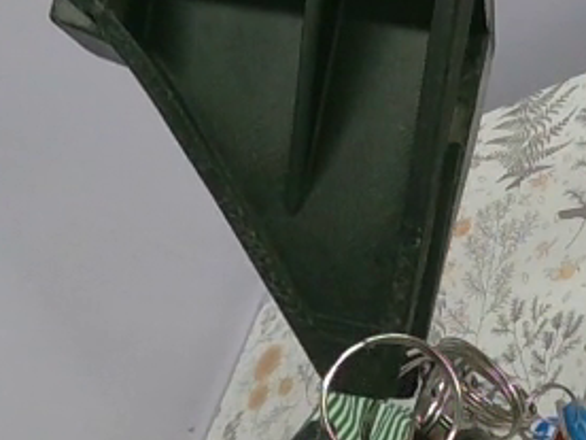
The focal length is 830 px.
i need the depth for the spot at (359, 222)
14.0 centimeters
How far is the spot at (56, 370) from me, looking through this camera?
77.9 centimeters
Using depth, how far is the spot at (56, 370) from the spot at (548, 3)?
56.3 centimeters
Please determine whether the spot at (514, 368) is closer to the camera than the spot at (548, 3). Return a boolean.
true
